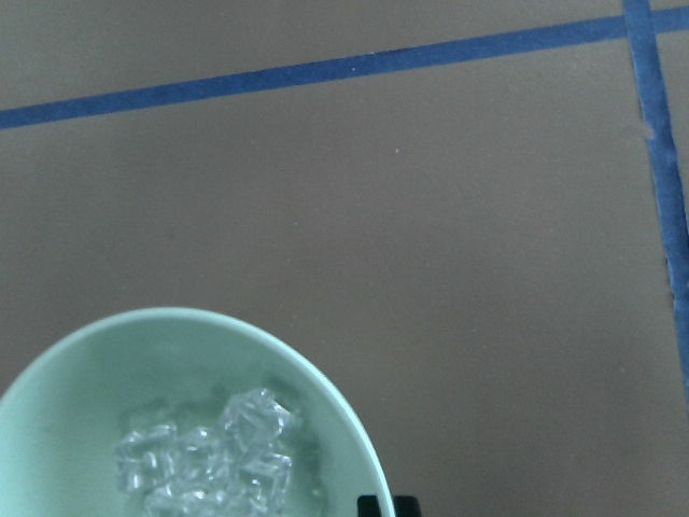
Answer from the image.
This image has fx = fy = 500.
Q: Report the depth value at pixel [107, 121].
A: Approx. 23.6 centimetres
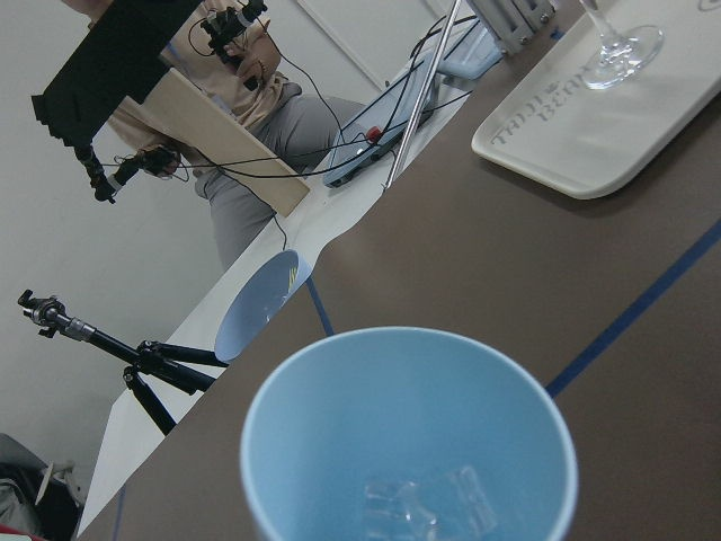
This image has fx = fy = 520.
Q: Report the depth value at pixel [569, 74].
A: Approx. 50.0 centimetres
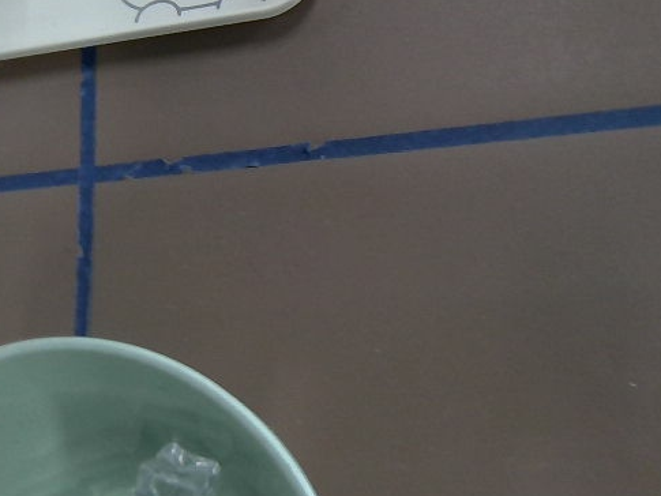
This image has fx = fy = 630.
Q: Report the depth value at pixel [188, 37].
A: Approx. 35.2 centimetres
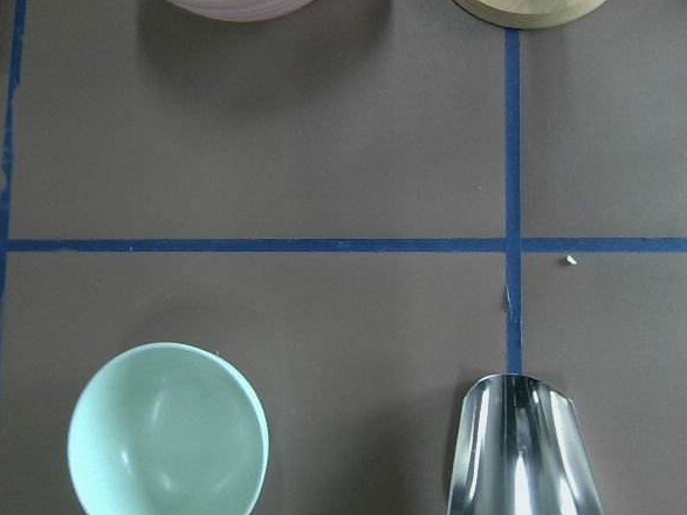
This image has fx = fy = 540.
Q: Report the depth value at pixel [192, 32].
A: Approx. 42.7 centimetres
